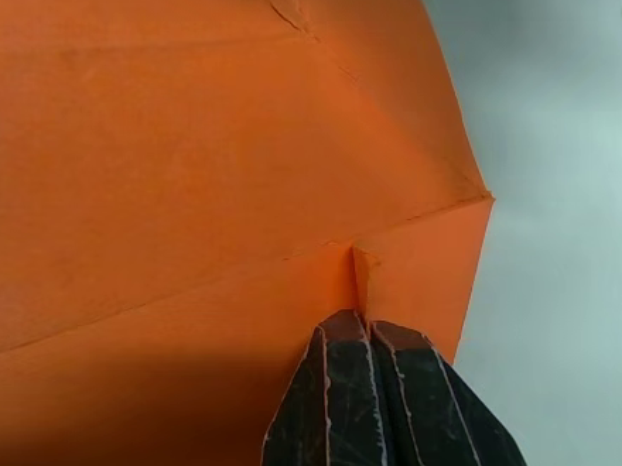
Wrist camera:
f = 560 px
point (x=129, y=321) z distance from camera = 3.5 in
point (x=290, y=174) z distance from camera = 4.3 in
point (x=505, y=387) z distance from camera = 5.0 in
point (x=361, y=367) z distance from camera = 3.1 in
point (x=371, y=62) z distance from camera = 5.1 in
